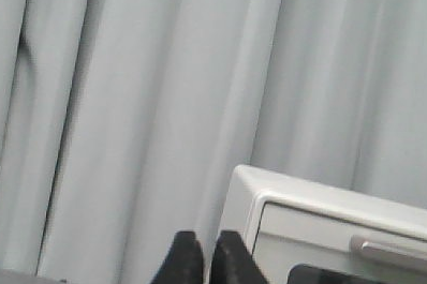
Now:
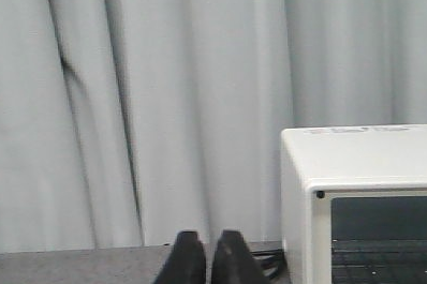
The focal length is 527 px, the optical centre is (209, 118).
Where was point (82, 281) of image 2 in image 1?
out of view
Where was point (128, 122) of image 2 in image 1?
[68, 126]
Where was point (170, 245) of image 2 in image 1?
[68, 283]
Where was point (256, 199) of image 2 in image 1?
hidden
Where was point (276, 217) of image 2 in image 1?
hidden
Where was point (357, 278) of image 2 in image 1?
out of view
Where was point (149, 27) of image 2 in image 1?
[125, 30]
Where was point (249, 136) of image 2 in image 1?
[195, 179]
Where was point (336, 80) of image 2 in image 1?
[302, 145]
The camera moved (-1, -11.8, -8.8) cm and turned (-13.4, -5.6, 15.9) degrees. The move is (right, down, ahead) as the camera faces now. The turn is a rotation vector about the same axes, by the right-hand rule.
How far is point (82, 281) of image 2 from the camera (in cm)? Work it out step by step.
Match in image 1: out of view, so can't triangulate
Depth by eye ≈ 73.9 cm
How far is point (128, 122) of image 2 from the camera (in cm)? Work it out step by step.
Match in image 1: (68, 126)
Lens distortion: small
With the camera's turn undone = (68, 126) rotated by (13.4, 5.6, -15.9) degrees = (110, 35)
Disparity in y = 35 - 122 = -87 px
Pixels from centre = 35 - 118 = -83 px
Depth = (focal length * move down - pixels from centre * move ahead) / disparity = (527 * (-11.8) - (-83) * (-8.8)) / (-87) = (-6218.6 - 730.4) / (-87) = -6949 / (-87) = 79.9 cm
